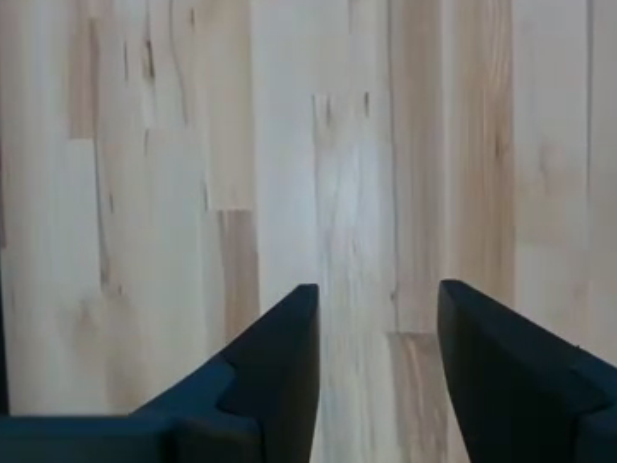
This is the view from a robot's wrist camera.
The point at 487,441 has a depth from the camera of 8 cm.
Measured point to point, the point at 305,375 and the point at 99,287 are 39 cm apart.
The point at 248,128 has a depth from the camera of 39 cm.
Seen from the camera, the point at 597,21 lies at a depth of 33 cm.
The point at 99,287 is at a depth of 44 cm.
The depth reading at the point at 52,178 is 44 cm.
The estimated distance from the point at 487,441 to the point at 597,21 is 33 cm.
